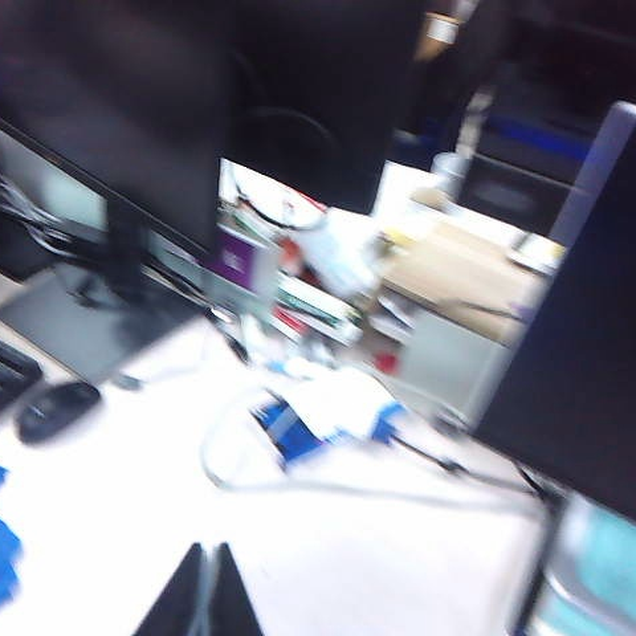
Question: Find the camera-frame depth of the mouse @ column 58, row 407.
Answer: Roughly 739 mm.

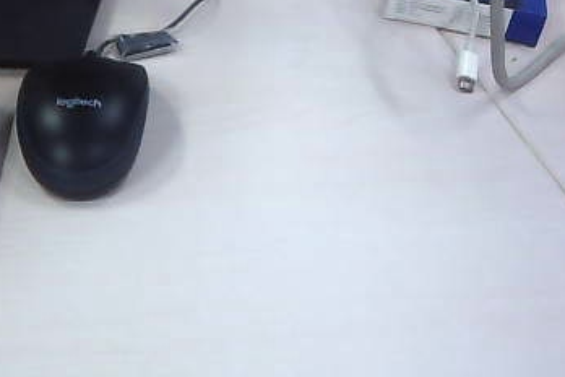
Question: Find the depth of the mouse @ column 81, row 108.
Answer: Roughly 330 mm.

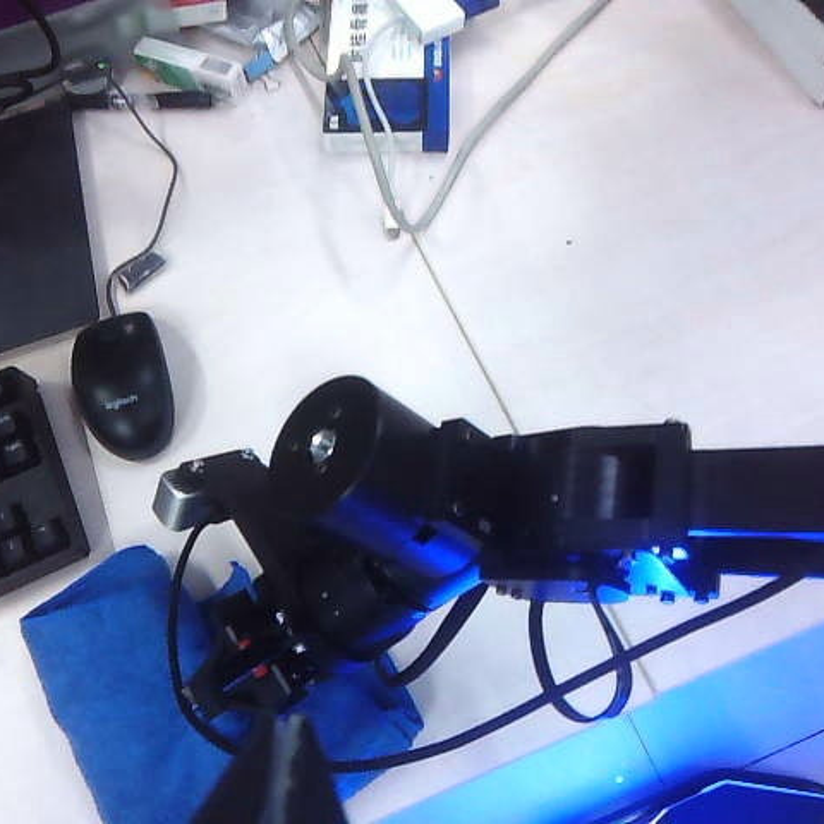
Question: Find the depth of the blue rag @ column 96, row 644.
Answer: Roughly 443 mm.

